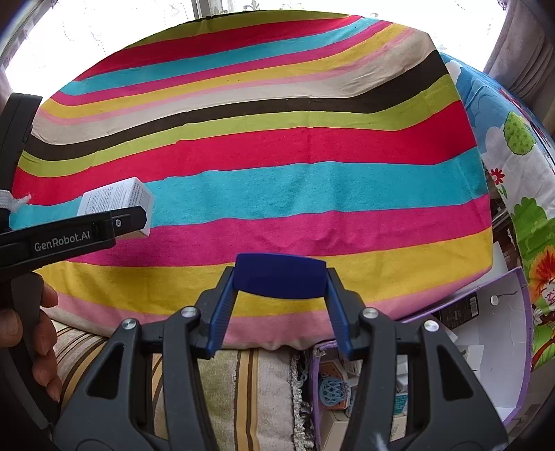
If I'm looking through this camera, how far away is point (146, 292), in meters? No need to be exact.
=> 0.16
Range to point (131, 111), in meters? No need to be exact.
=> 0.33
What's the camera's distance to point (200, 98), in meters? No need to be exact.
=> 0.33
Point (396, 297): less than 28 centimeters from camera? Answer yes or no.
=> yes
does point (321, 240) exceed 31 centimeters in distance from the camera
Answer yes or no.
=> no
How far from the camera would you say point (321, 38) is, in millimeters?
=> 354
